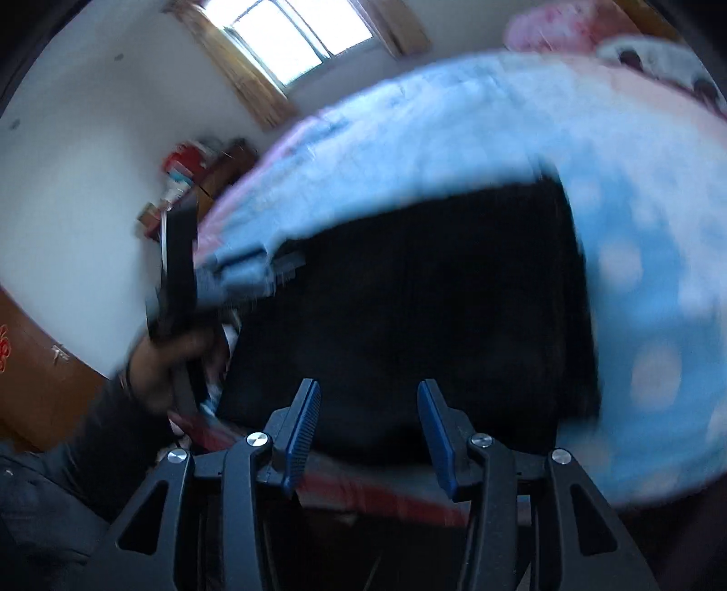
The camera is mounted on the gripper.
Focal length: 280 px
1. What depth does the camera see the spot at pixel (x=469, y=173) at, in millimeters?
265 mm
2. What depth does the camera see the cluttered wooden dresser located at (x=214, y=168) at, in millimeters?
1865 mm
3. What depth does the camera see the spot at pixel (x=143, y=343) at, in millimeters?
191 mm
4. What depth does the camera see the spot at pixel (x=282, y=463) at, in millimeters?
68 mm
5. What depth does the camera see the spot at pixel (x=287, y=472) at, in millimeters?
66 mm
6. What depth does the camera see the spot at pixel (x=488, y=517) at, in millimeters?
44 mm
